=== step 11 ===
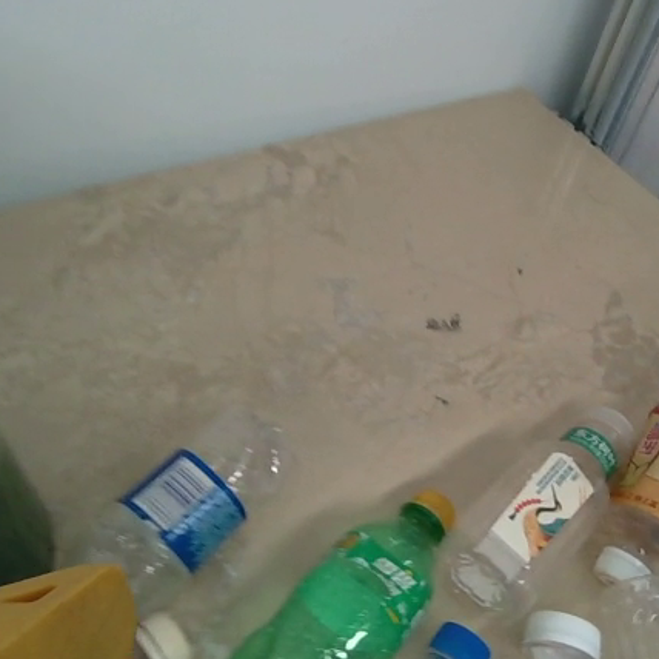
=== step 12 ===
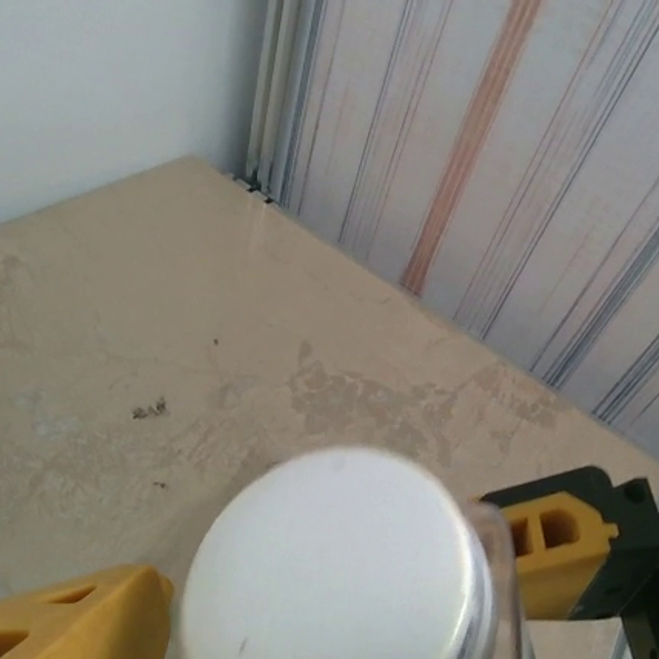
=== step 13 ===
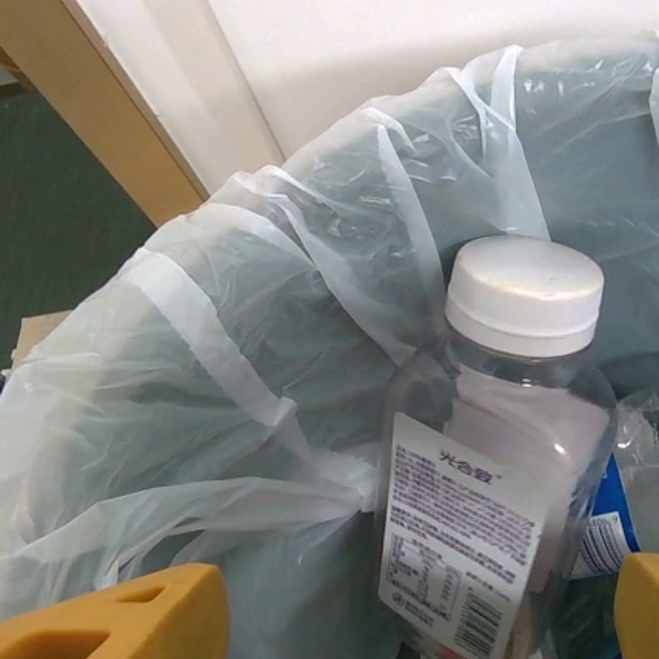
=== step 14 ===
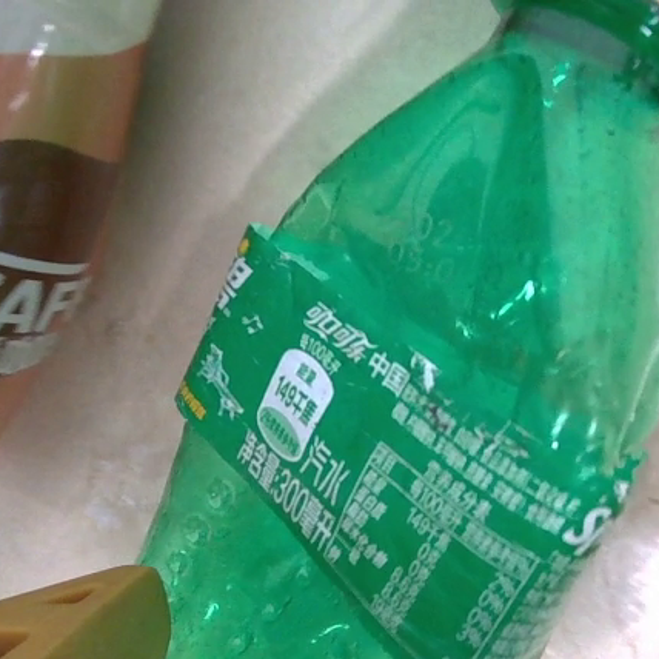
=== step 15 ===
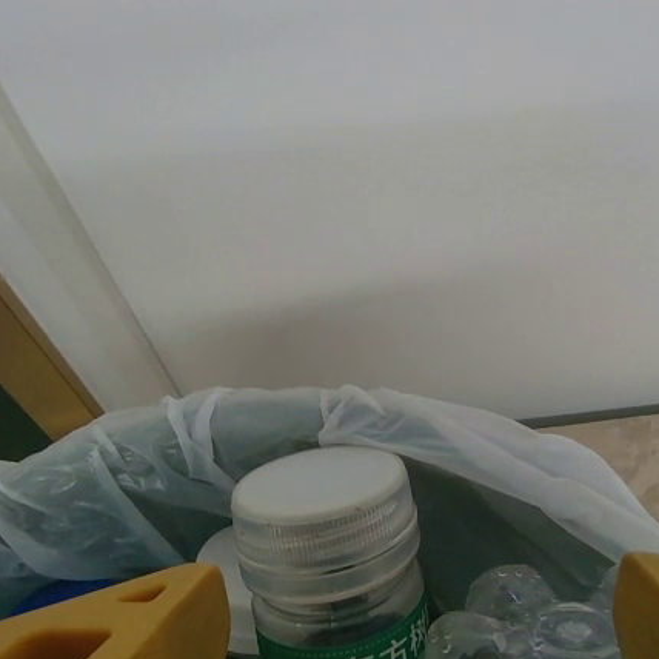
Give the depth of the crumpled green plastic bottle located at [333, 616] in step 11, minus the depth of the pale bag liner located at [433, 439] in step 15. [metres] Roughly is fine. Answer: 0.14
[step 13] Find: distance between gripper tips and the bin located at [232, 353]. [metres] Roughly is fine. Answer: 0.07
